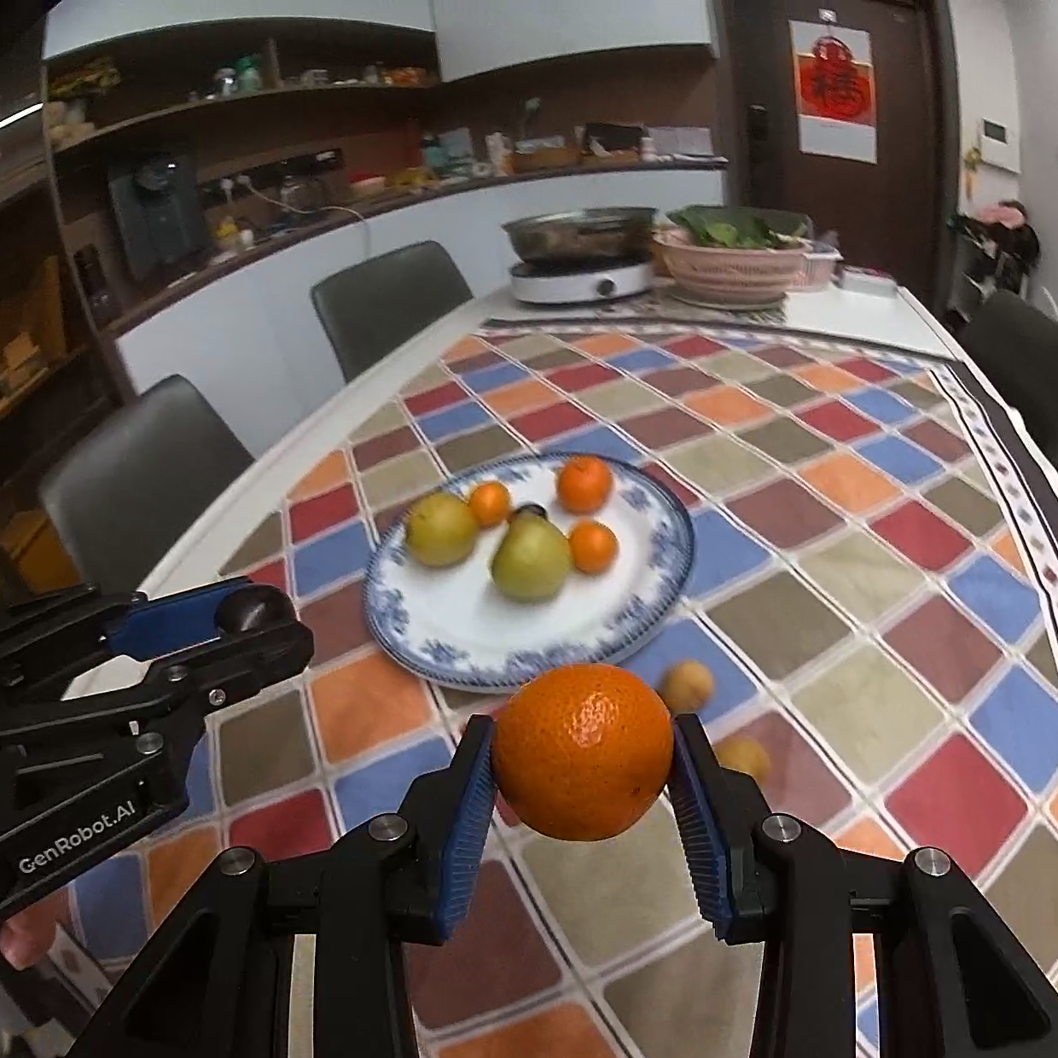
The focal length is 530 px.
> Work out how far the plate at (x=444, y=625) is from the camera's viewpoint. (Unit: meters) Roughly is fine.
Approximately 0.31 meters
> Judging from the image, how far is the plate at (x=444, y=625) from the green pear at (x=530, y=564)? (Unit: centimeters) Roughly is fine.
Approximately 7 centimeters
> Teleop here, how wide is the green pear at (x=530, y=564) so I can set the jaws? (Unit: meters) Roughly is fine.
Approximately 0.04 meters
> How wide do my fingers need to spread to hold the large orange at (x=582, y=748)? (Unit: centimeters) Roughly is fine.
Approximately 4 centimeters
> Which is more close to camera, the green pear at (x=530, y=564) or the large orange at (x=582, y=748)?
The large orange
